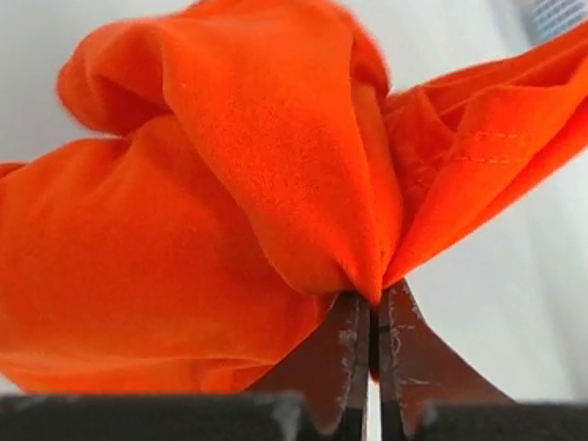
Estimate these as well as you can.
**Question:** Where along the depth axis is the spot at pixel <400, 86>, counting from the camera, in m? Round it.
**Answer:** Its depth is about 0.60 metres.

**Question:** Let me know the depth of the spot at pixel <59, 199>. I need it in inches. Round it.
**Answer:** Roughly 7 inches.

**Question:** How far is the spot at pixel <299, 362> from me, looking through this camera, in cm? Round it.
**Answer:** It's roughly 9 centimetres from the lens.

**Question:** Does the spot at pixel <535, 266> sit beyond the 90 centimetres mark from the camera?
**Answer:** No

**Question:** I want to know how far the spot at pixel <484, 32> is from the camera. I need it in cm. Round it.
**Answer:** Somewhere near 67 centimetres.

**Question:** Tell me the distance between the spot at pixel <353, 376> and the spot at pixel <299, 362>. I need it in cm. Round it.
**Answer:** Close to 1 centimetre.

